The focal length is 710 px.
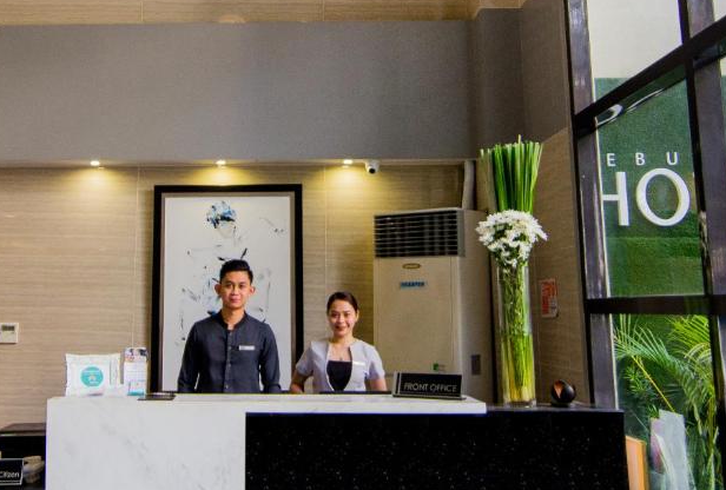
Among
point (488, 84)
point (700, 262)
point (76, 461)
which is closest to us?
point (76, 461)

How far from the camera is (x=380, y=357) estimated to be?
4275 mm

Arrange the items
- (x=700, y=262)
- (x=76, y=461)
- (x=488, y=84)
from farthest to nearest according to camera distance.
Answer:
(x=488, y=84) → (x=700, y=262) → (x=76, y=461)

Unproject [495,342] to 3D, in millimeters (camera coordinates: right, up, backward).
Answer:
(821, -600, -4510)

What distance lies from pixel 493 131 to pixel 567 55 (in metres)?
0.73

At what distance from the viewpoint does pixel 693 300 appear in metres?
2.84

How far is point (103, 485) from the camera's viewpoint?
2.33 metres

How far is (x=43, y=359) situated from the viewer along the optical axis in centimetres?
469

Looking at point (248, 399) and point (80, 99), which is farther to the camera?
point (80, 99)

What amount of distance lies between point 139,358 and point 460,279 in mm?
2186

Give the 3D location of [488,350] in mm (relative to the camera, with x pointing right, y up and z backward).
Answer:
(759, -637, -4407)

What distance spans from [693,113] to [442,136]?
2.06 meters

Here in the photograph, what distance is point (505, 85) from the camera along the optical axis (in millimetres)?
4537

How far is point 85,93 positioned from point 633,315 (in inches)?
141

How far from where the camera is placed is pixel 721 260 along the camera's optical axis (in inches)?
107

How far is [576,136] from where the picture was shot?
3812 mm

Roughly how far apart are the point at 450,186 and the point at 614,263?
62.3 inches

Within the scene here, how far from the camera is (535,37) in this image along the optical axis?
432 centimetres

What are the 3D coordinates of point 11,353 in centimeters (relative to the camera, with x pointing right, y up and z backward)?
(-237, -73, -469)

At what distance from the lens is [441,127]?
4687 millimetres

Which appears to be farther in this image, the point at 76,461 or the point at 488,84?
the point at 488,84

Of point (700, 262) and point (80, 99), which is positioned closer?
point (700, 262)

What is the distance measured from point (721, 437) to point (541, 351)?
1.61 m
